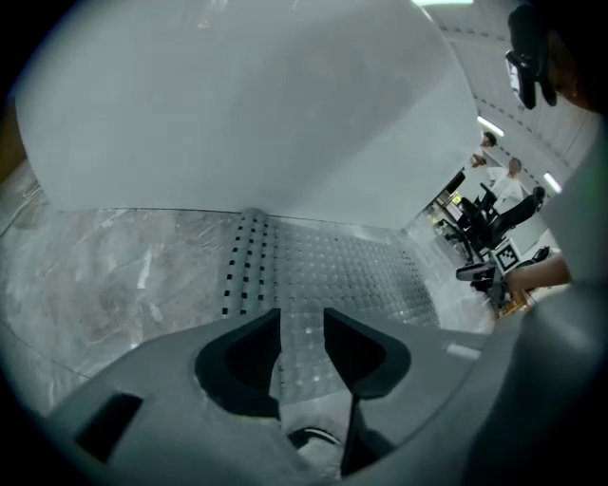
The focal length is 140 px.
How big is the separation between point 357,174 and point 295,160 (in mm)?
167

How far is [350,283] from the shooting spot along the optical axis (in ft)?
1.041

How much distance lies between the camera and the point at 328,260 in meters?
0.336

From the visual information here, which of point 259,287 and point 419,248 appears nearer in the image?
point 259,287

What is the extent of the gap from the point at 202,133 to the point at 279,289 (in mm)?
311

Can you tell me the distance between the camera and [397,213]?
51.9 centimetres

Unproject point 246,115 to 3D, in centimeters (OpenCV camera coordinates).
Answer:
(-9.3, -20.8, 18.5)

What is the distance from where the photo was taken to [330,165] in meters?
0.299

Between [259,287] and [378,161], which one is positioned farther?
[378,161]

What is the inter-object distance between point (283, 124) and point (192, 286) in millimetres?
320

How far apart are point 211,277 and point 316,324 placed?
0.203 metres

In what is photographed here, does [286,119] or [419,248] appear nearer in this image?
[286,119]

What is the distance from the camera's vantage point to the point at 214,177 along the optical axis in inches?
9.75

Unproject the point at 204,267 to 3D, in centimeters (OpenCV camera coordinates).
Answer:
(-17.6, 5.0, 22.7)

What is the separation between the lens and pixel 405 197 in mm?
456

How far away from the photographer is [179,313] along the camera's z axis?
16.6cm

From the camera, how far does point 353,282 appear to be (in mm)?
323
